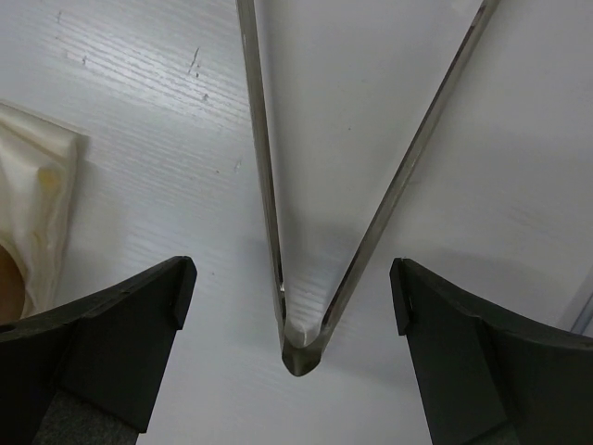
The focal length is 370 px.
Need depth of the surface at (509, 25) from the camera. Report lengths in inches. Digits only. 6.6
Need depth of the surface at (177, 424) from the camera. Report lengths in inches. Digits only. 9.0
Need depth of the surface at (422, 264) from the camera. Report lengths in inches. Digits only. 7.7
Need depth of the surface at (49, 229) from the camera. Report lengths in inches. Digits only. 7.5
